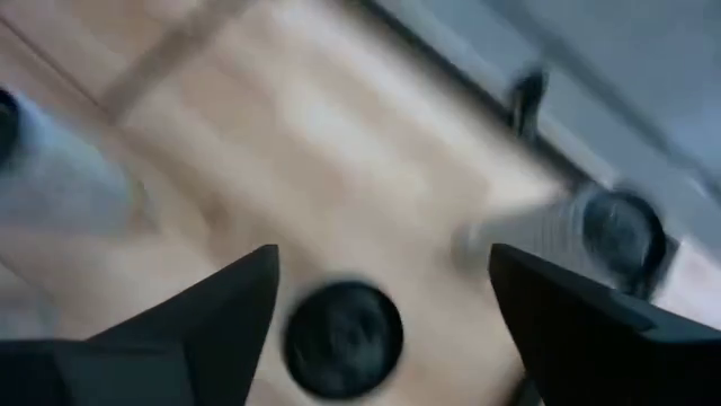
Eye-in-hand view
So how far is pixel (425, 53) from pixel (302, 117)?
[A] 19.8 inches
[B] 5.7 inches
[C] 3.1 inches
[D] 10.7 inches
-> B
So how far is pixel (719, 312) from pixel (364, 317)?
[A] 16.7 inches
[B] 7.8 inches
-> A
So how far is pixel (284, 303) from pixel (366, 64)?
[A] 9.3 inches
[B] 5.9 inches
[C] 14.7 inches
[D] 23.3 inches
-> A
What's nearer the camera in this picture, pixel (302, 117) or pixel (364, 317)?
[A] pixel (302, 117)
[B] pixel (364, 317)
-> B
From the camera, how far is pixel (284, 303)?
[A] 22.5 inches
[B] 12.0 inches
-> B
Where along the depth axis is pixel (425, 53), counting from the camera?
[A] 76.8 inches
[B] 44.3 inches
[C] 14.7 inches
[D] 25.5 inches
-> C
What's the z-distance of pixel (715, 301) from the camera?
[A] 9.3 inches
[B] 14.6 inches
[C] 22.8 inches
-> B
